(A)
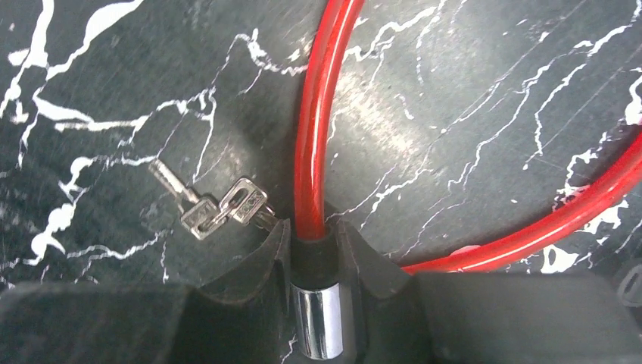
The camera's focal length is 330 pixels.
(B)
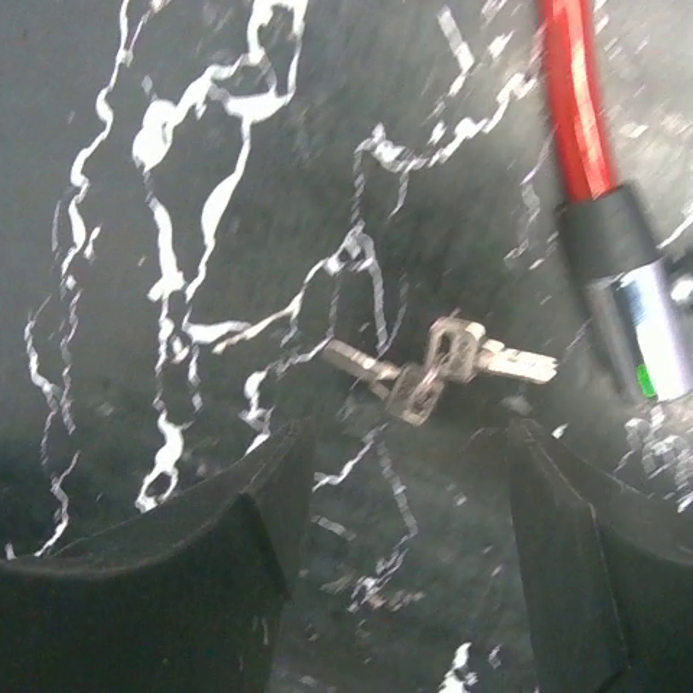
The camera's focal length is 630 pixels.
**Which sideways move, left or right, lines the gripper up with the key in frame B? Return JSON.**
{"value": "right"}

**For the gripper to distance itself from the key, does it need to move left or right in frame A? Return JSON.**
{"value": "right"}

